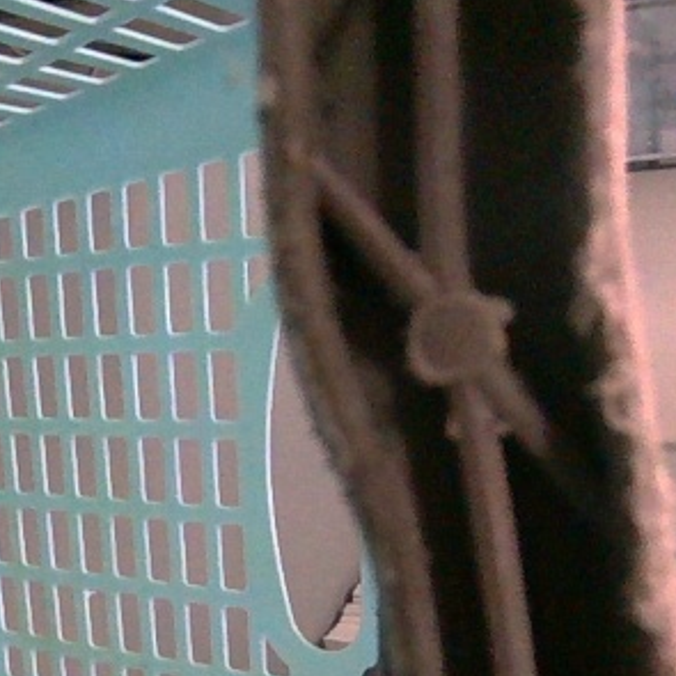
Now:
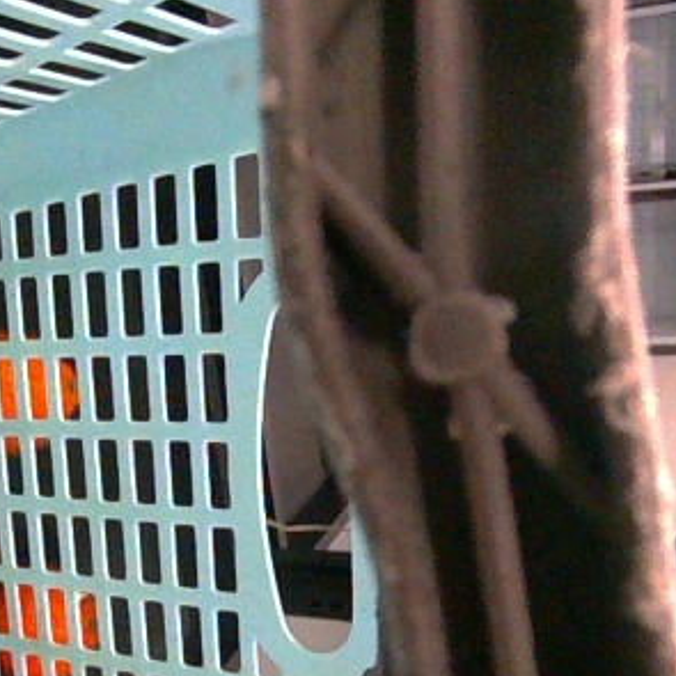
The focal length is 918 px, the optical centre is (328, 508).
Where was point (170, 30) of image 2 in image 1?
[179, 28]
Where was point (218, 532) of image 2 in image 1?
[227, 530]
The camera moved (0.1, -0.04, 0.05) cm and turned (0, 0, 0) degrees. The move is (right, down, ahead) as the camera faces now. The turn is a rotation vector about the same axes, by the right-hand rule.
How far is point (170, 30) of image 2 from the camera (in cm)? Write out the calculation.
Same point in image 1: (179, 28)
Lens distortion: small
Without the rotation = (179, 28) rotated by (0, 0, 0) degrees = (179, 28)
Disparity in x = 179 - 170 = 9 px, too small to triangulate
Depth ≈ 22.6 cm
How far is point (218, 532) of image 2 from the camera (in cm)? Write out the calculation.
Same point in image 1: (227, 530)
Lens distortion: small
Without the rotation = (227, 530) rotated by (0, 0, 0) degrees = (227, 530)
Disparity in x = 227 - 218 = 9 px, too small to triangulate
Depth ≈ 29.3 cm
